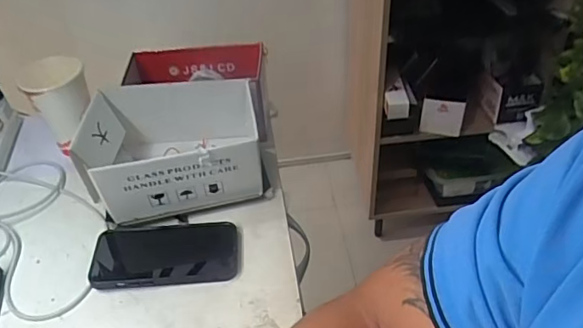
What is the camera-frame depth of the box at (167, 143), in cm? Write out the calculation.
Edges: (70, 152), (260, 152)
Actual size parallel to the image plane ≈ 21.5 cm
Size in pixels = 260 - 70 = 190 px
Focal length ≈ 520 px
Distance from the camera = focal length × actual size / size in pixels = 520 × 21.5 / 190 = 58.8 cm
